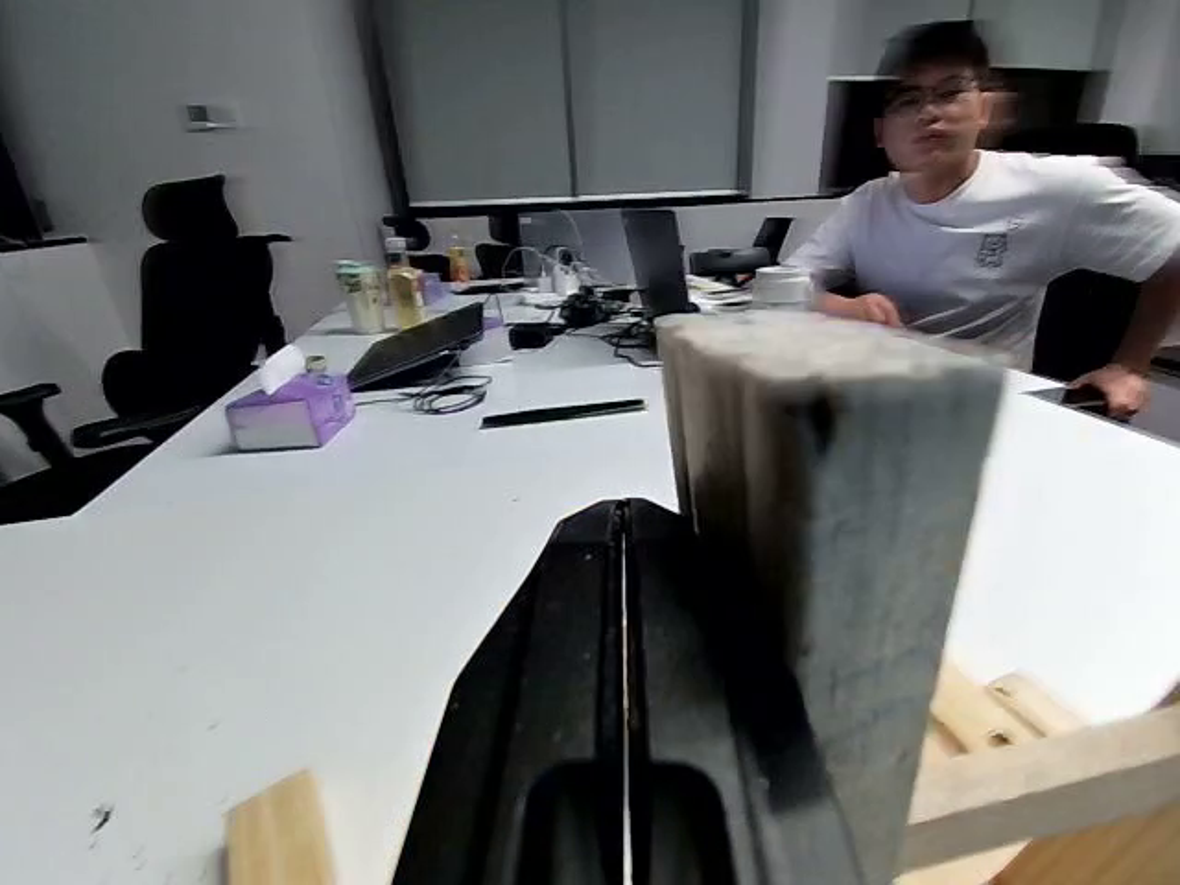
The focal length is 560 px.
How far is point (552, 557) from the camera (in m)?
0.079
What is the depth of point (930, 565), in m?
0.067
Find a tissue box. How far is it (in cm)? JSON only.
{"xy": [305, 413], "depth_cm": 62.0}
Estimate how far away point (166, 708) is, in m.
0.311
